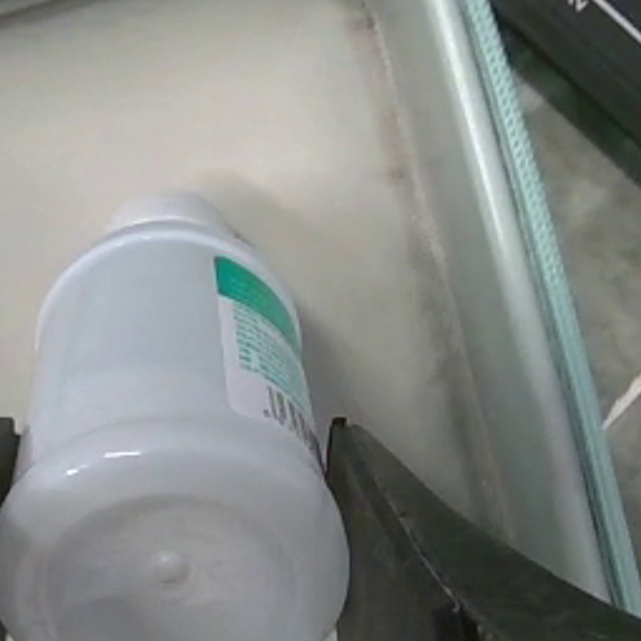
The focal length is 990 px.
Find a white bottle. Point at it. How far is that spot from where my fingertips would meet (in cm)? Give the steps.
Where the fingertips would meet: at (176, 446), depth ≈ 14.9 cm
White bottle: at (167, 549), depth ≈ 11.8 cm
Ahead = object depth − fingertip depth = 11.8 − 14.9 = -3.1 cm
Right of the fingertips ≈ 0.0 cm
Down from the fingertips ≈ 0.8 cm
Total distance = √(ahead² + right² + down²) = √((-3.1)² + 0.0² + 0.8²) = 3.2 cm
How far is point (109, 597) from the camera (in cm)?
12.0
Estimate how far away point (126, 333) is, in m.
0.138
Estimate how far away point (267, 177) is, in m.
0.226
